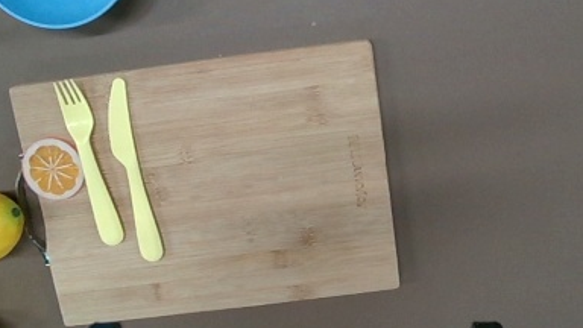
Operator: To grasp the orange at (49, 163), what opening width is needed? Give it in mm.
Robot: 55 millimeters
